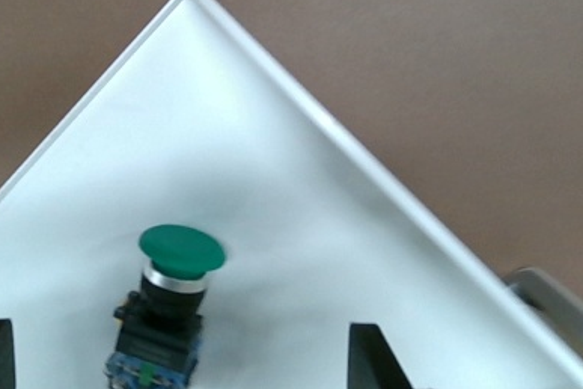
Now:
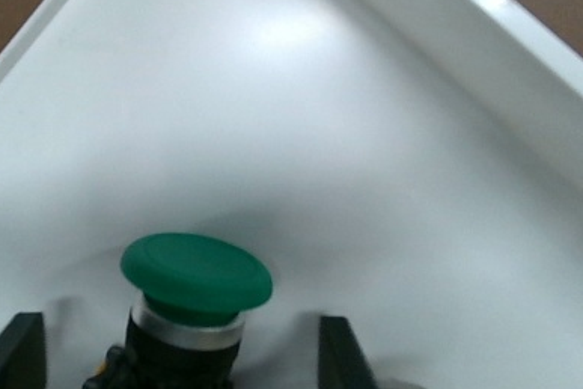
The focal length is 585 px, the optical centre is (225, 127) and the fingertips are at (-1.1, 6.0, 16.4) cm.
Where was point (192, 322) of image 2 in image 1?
[178, 277]
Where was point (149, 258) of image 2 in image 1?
[155, 240]
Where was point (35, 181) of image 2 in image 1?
[87, 189]
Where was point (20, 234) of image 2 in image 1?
[77, 220]
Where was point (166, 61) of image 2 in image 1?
[170, 118]
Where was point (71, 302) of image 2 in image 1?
[109, 261]
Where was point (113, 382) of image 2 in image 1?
[131, 310]
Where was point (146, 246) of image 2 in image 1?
[153, 232]
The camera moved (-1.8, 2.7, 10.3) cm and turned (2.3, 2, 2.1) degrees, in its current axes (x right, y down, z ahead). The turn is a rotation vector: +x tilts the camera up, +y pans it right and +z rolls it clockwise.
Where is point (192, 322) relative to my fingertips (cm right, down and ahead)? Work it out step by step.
Same point in image 1: (178, 277)
Lens distortion: small
Without the rotation = (178, 277) rotated by (-2.3, -2, -2.1) degrees = (163, 305)
Parallax in x = 163 − 192 = -29 px
Pixels from centre = 163 − 225 = -62 px
Depth = (focal length × move right − pixels from centre × move ahead) / parallax = (585 × (-1.8) − (-62) × 10.3) / (-29) = (-1053 − (-638.6)) / (-29) = -414.4 / (-29) = 14.3 cm
Right of the camera = (x − centre x) × depth / focal length = (192 − 225) × 14.3 / 585 = -0.8 cm
Down from the camera = (y − centre y) × depth / focal length = (322 − 127) × 14.3 / 585 = 4.8 cm
Offset = (right, down, depth) − fingertips = (-0.8, 4.8, 14.3) − (-1.1, 6.0, 16.4) = (0.3, -1.2, -2.1) cm
If I closed now, would that point be between the fingertips? maybe
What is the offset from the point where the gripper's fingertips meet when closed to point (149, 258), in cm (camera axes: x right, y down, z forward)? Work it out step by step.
Same point in image 1: (155, 240)
Lens distortion: small
Without the rotation = (155, 240) rotated by (-2.3, -2, -2.1) degrees = (138, 268)
Parallax in x = 138 − 149 = -11 px
Pixels from centre = 138 − 225 = -87 px
Depth = (focal length × move right − pixels from centre × move ahead) / parallax = (585 × (-1.8) − (-87) × 10.3) / (-11) = (-1053 − (-896.1)) / (-11) = -156.9 / (-11) = 14.3 cm
Right of the camera = (x − centre x) × depth / focal length = (149 − 225) × 14.3 / 585 = -1.9 cm
Down from the camera = (y − centre y) × depth / focal length = (258 − 127) × 14.3 / 585 = 3.2 cm
Offset = (right, down, depth) − fingertips = (-1.9, 3.2, 14.3) − (-1.1, 6.0, 16.4) = (-0.8, -2.8, -2.1) cm
If I closed now, would that point be between the fingertips? no
